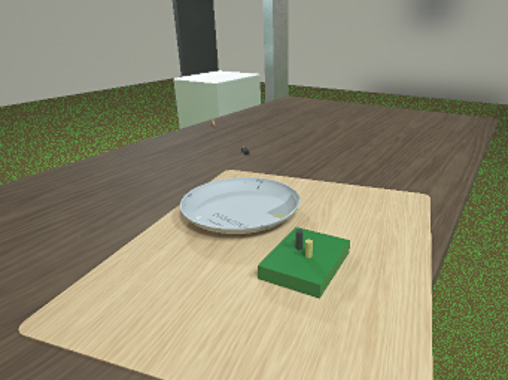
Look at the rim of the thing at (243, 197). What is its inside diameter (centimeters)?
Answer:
14.7 centimetres
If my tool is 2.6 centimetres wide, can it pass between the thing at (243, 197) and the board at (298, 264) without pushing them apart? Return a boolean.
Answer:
False
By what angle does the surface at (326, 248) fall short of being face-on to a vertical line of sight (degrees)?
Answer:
0 deg
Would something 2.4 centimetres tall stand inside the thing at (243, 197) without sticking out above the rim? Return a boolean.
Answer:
False
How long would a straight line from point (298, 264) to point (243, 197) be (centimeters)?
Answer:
18.9 centimetres
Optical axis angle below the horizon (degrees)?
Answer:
24 deg
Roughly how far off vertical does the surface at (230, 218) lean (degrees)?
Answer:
90 deg
